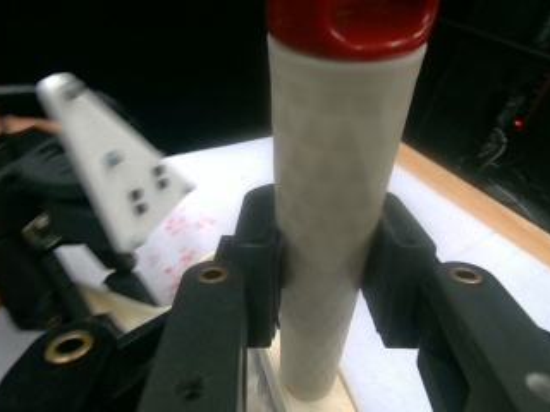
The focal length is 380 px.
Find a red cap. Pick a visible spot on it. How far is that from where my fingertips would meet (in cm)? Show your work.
Where the fingertips would meet: at (317, 227), depth ~ 11.2 cm
Red cap: at (337, 30), depth ~ 5.2 cm
Forward = object depth - fingertip depth = 5.2 - 11.2 = -6.0 cm
Right of the fingertips ~ -0.2 cm
Down from the fingertips ~ -3.1 cm
Straight-line distance = sqrt(forward**2 + right**2 + down**2) = sqrt((-6.0)**2 + (-0.2)**2 + (-3.1)**2) = 6.8 cm
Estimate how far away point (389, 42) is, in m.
0.054
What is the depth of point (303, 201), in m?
0.074
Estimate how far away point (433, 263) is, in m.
0.076
